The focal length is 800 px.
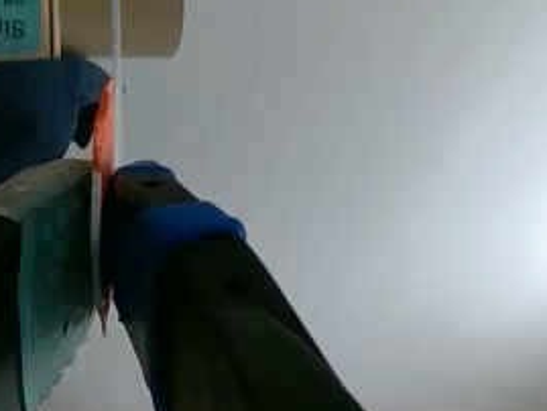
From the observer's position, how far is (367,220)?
168.9cm

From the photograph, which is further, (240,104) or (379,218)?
(379,218)

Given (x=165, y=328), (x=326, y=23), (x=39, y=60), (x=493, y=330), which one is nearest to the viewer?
(x=165, y=328)

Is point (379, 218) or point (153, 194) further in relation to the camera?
point (379, 218)

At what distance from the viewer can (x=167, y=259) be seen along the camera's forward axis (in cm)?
10.2

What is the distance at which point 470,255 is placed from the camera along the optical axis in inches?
72.05

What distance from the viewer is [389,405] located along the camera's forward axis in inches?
103.56

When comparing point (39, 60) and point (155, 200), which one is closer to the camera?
point (155, 200)

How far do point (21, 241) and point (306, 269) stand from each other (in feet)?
5.816

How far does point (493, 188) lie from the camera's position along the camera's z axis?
1610 mm

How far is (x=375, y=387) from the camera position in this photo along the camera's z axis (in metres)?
2.492

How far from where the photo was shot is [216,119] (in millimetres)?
1391

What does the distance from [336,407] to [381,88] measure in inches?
51.29

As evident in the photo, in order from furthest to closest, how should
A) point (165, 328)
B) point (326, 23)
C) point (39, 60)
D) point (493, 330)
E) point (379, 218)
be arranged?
point (493, 330) → point (379, 218) → point (326, 23) → point (39, 60) → point (165, 328)

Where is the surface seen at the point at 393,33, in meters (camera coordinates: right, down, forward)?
(0.182, -0.266, 1.244)

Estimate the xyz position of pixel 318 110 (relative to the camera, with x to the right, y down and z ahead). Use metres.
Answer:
(0.074, -0.165, 1.390)

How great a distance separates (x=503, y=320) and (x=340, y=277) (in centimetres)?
49.5

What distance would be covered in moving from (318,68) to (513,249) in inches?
29.43

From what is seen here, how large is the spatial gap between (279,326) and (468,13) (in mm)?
1211

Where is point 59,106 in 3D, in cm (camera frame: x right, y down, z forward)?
(-15.9, -7.4, 57.8)

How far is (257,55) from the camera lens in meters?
1.269

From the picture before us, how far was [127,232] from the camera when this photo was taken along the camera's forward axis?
0.368 ft

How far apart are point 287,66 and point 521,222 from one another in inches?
27.47
